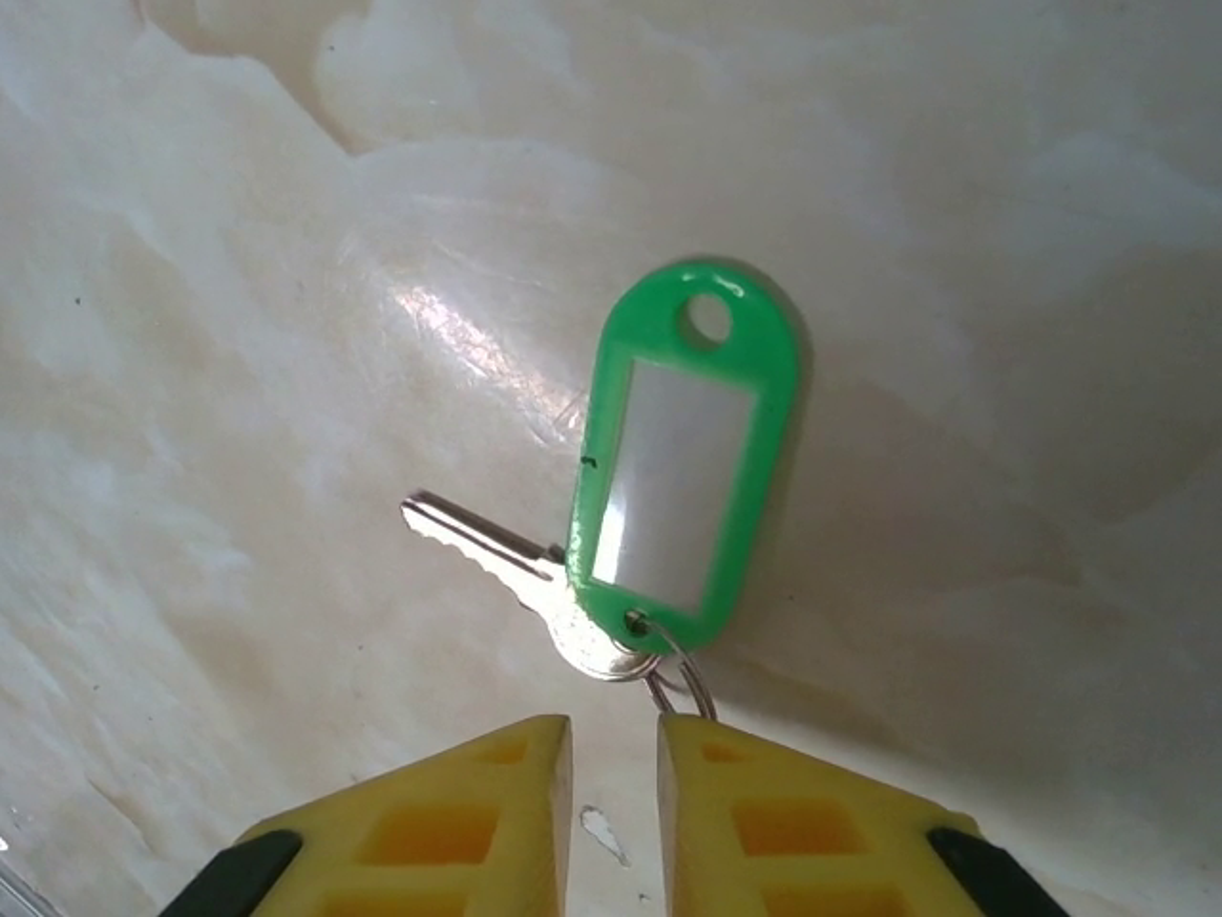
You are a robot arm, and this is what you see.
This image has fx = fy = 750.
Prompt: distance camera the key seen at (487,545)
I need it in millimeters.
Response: 105 millimeters

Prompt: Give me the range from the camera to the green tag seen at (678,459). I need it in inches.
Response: 3.5 inches

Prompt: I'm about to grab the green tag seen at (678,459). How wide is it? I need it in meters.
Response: 0.022 meters

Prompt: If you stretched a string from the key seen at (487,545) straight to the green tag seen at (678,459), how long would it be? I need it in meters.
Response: 0.032 meters

